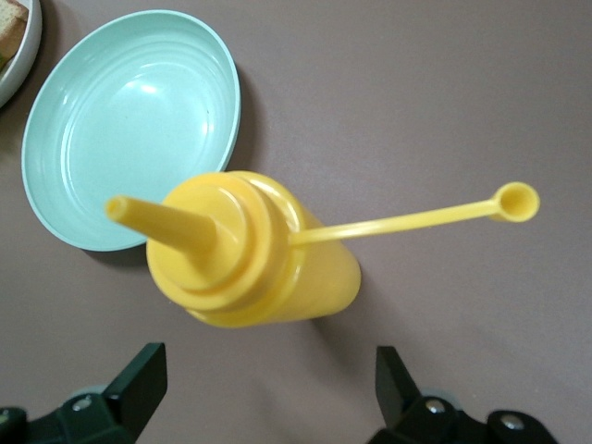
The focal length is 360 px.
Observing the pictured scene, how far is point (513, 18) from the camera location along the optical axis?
0.237 m

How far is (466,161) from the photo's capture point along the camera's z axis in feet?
0.740

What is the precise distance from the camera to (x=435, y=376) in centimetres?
20.4

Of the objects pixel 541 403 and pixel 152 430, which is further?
pixel 152 430

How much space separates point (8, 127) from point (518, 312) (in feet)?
1.503

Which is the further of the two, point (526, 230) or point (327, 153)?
point (327, 153)

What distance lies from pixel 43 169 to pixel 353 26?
10.93 inches

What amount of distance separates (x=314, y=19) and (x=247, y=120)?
9.6cm

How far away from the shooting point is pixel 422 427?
0.312 ft

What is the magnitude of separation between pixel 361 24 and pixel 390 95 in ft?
0.215

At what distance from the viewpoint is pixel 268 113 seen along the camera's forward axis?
272mm

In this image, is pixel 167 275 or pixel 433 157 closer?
pixel 167 275

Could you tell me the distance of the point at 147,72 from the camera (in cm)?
30.6

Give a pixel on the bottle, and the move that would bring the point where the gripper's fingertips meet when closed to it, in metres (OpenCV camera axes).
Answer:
[251,251], offset (-0.001, -0.053, -0.075)

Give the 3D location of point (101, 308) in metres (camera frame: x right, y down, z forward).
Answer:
(-0.154, 0.066, 0.277)

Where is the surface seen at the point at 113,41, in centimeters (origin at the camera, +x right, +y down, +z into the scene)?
(-16.0, -15.8, 30.7)

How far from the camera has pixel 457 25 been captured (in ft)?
0.808

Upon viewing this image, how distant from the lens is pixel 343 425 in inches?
8.39
